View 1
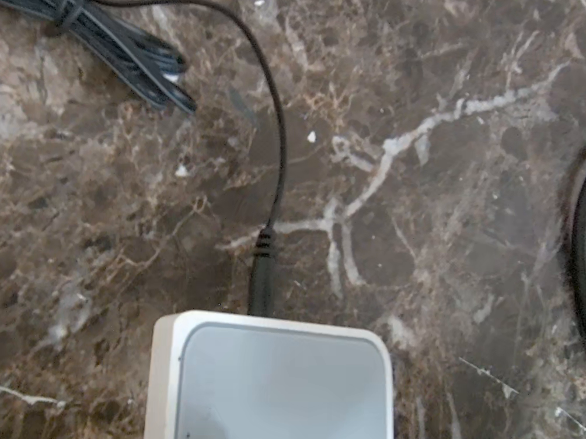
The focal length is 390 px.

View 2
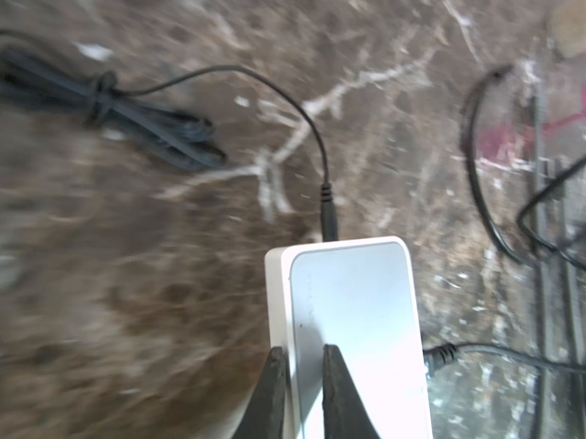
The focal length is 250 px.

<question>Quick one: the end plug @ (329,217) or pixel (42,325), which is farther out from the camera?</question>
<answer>the end plug @ (329,217)</answer>
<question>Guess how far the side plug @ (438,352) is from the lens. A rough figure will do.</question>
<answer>0.14 meters</answer>
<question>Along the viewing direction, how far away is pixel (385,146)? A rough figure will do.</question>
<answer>0.16 meters</answer>
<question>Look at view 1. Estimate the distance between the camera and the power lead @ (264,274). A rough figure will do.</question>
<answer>0.13 meters</answer>
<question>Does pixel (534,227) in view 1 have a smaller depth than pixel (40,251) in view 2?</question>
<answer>no</answer>
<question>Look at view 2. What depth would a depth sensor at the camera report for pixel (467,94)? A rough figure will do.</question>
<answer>0.20 meters</answer>
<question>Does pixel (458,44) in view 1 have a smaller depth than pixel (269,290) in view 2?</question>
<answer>no</answer>
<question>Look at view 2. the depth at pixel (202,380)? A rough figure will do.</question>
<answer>0.10 meters</answer>
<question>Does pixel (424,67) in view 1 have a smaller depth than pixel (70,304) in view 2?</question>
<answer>no</answer>
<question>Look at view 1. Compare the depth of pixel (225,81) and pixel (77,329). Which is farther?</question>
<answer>pixel (225,81)</answer>
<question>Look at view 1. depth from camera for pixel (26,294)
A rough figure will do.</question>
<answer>0.09 meters</answer>
